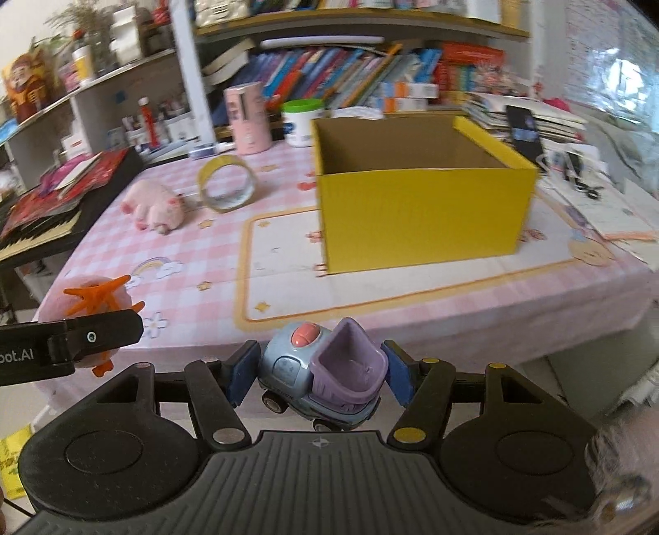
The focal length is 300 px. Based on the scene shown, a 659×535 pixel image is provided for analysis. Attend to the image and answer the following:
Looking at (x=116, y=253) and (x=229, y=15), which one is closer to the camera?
(x=116, y=253)

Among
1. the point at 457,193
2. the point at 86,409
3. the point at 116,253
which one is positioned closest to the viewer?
the point at 86,409

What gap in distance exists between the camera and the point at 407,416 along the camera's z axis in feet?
0.210

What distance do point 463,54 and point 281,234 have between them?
0.784 metres

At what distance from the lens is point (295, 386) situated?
0.111 meters

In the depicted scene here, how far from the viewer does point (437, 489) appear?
40 millimetres

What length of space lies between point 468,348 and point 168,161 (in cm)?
85.1

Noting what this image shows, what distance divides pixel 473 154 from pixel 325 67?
50.2cm

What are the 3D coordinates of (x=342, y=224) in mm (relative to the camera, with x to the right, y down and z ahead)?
(24, -46, 291)

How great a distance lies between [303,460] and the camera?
0.162 ft

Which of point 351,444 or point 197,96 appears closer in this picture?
point 351,444

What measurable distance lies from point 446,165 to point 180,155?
2.241 feet

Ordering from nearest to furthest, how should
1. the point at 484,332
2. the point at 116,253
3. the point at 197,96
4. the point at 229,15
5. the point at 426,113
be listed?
1. the point at 484,332
2. the point at 116,253
3. the point at 229,15
4. the point at 197,96
5. the point at 426,113

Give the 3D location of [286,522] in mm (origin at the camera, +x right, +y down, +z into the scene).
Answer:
(-5, 38, 35)

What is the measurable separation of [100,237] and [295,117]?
0.465 meters

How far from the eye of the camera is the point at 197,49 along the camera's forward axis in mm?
553

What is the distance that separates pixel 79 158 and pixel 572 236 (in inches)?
46.99

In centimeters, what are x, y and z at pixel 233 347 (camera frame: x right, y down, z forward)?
(-8.0, 7.1, 28.0)

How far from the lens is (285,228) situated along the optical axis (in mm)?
410

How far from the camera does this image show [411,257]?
0.322 meters

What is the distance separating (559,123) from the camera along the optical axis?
483 millimetres

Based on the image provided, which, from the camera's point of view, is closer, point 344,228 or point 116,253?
point 344,228

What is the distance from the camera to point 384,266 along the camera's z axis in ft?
1.081
